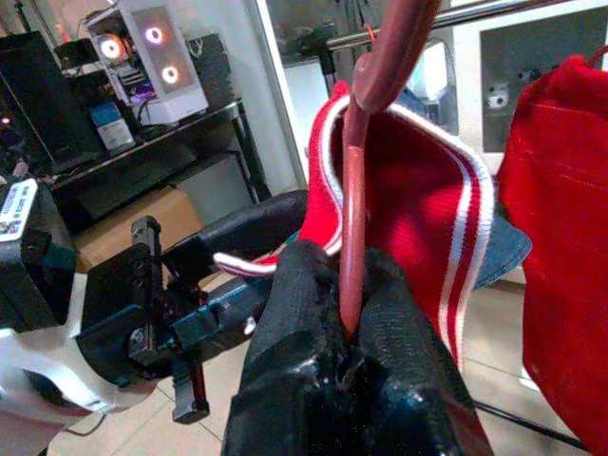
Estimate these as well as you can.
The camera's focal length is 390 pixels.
**Question:** What's the camera's distance to the point at x=548, y=286?
Options: 137.9 centimetres | 91.2 centimetres | 60.3 centimetres | 39.8 centimetres
**Answer:** 60.3 centimetres

**Question:** Estimate depth: the point at x=541, y=98.
Options: 52.7 centimetres | 81.3 centimetres
**Answer:** 52.7 centimetres

**Question:** Out of the point at x=418, y=329 and the point at x=43, y=336, which is closer in?
Options: the point at x=418, y=329 | the point at x=43, y=336
**Answer:** the point at x=418, y=329

**Question:** Any idea how far the point at x=331, y=223 is from the point at x=548, y=286?
Options: 102.8 centimetres | 163.7 centimetres | 40.5 centimetres | 64.5 centimetres
**Answer:** 64.5 centimetres

**Question:** From this vantage point, how far off is the point at x=157, y=230?
Options: 20.5 centimetres | 33.4 centimetres | 7.7 centimetres | 12.6 centimetres
**Answer:** 20.5 centimetres

**Question:** What is the depth value of the point at x=331, y=223?
Options: 5.9 centimetres | 9.9 centimetres
**Answer:** 9.9 centimetres

